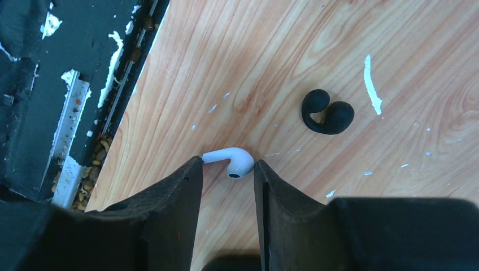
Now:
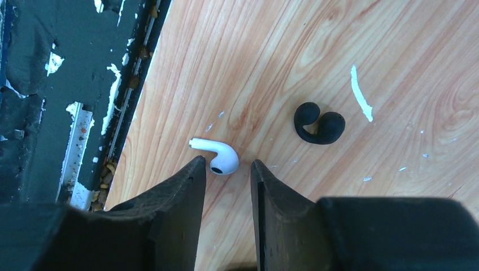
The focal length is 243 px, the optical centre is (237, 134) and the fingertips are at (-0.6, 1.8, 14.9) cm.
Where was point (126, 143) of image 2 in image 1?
[123, 118]
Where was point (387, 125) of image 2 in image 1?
[394, 119]
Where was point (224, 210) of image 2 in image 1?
[220, 194]
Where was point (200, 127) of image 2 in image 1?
[203, 107]
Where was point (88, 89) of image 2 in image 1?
[87, 57]
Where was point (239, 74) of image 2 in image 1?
[250, 54]
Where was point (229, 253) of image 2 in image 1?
[221, 239]
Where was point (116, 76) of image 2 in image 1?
[118, 45]
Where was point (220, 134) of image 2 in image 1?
[223, 116]
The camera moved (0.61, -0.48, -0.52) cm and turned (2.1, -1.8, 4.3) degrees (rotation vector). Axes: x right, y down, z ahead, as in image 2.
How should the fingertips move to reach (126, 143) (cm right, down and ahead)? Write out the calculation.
Same point in image 1: (123, 118)
Lens distortion: small
Corrected for the turn = (123, 118) rotated by (-2.1, 1.8, -4.3) degrees = (132, 135)
Parallax in y = 135 - 143 = -8 px, too small to triangulate
Depth by eye ≈ 15.1 cm
Right of the camera = (x - centre x) × depth / focal length = (126 - 237) × 15.1 / 243 = -6.9 cm
Down from the camera = (y - centre y) × depth / focal length = (143 - 134) × 15.1 / 243 = 0.6 cm
Offset = (right, down, depth) - fingertips = (-6.9, 0.6, 15.1) - (-0.6, 1.8, 14.9) = (-6.3, -1.2, 0.2) cm
Between the fingers? no
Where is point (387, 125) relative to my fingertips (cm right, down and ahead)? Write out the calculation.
Same point in image 1: (394, 119)
Lens distortion: small
Corrected for the turn = (394, 119) rotated by (-2.1, 1.8, -4.3) degrees = (403, 115)
Parallax in x = 403 - 387 = 16 px
Pixels from centre = 403 - 237 = 166 px
Depth = (focal length × move right - pixels from centre × move ahead) / parallax = (243 × 0.61 - 166 × (-0.52)) / 16 = (148.23 - (-86.32)) / 16 = 234.55 / 16 = 14.7 cm
Right of the camera = (x - centre x) × depth / focal length = (387 - 237) × 14.7 / 243 = 9.1 cm
Down from the camera = (y - centre y) × depth / focal length = (125 - 134) × 14.7 / 243 = -0.5 cm
Offset = (right, down, depth) - fingertips = (9.1, -0.5, 14.7) - (-0.6, 1.8, 14.9) = (9.7, -2.3, -0.2) cm
Between the fingers? no
